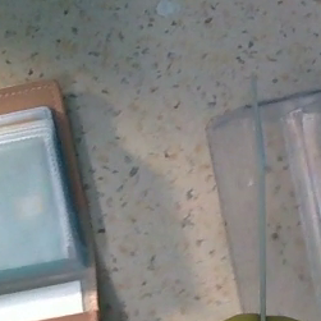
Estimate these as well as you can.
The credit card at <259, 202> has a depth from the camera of 21cm.
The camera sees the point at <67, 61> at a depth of 23cm.
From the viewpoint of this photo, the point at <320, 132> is 21cm away.
